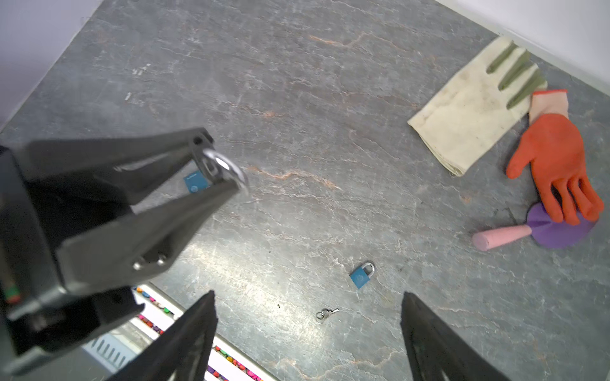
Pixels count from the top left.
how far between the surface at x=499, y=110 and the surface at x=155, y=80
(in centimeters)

Around 64.2 cm.

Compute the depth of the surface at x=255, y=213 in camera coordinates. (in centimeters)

Somewhere near 37.6 cm.

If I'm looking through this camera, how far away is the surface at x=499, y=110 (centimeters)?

Close to 38.4 cm.

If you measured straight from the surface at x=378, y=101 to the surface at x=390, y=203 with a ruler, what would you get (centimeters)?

Around 18.0 cm, point to point.

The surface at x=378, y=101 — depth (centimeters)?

I'd estimate 40.1 cm.

